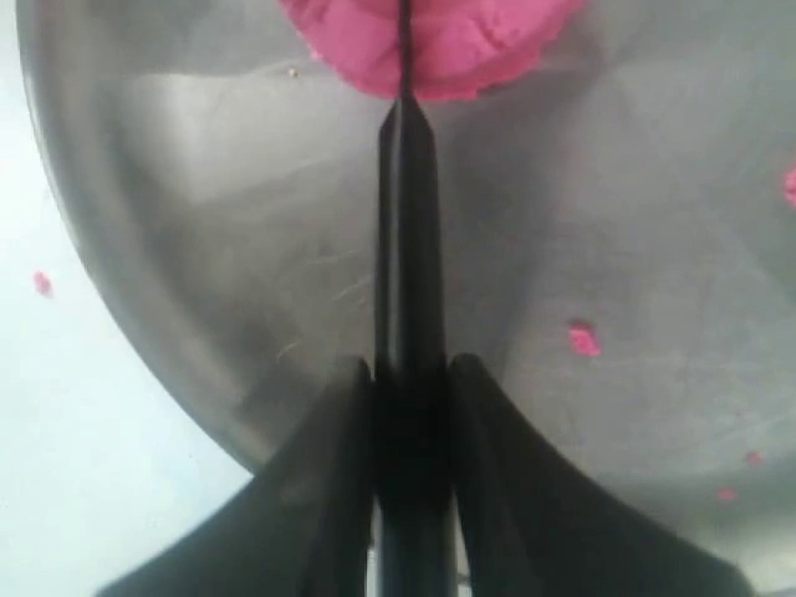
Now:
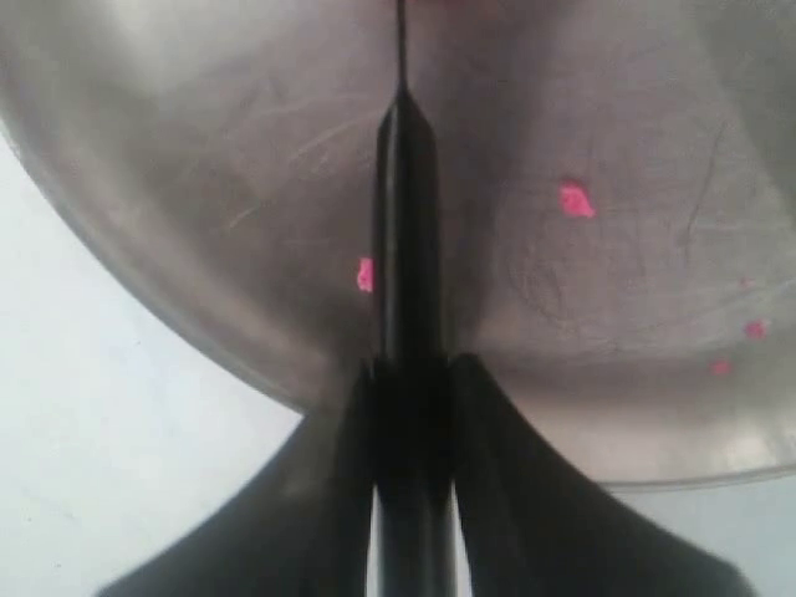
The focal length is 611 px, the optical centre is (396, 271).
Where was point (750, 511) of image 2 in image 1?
out of view
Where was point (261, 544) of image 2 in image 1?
on the gripper
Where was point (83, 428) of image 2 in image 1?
[128, 537]
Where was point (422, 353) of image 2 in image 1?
moved
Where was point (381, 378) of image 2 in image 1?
on the gripper
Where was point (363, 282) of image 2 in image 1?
hidden
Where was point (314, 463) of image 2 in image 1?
on the gripper
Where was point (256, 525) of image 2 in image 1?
on the gripper
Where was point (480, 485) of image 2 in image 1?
on the gripper
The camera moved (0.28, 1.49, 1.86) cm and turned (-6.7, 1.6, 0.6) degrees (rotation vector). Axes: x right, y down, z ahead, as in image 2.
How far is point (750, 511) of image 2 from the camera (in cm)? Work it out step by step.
In image 1: out of view, so can't triangulate
Depth ≈ 15.6 cm
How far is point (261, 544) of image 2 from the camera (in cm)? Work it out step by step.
In image 1: it moves with the camera, so can't triangulate
Depth ≈ 6.5 cm
